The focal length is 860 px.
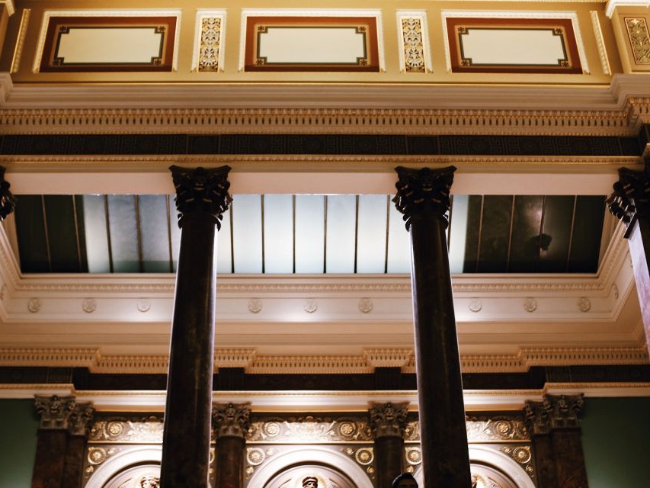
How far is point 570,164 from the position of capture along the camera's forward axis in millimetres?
9520

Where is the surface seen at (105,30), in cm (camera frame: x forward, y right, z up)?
(1042, -268, 260)

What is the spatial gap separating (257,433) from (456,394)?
222 inches

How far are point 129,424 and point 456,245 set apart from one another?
557 cm

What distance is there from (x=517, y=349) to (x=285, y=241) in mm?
3895

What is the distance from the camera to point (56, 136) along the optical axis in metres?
9.57

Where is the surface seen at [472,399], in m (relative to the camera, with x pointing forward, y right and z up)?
(13.00, 2.23, -2.36)

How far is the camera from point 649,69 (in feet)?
32.8

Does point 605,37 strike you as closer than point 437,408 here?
No

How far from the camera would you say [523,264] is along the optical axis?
12.9 metres

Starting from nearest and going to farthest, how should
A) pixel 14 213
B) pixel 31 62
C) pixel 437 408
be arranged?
1. pixel 437 408
2. pixel 31 62
3. pixel 14 213

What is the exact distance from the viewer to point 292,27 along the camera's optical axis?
10.5 m

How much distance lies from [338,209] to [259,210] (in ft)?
3.75

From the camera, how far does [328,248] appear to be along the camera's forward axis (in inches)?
504

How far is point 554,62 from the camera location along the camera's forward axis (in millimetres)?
10255

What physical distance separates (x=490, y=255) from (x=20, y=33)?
719cm

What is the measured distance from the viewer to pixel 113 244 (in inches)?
494

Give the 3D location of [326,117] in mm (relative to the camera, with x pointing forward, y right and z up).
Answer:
(9657, 17, 1430)

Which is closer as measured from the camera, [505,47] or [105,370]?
[505,47]

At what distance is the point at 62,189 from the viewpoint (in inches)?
378

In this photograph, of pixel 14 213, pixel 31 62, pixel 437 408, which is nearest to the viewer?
pixel 437 408

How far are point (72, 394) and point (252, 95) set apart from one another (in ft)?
18.9
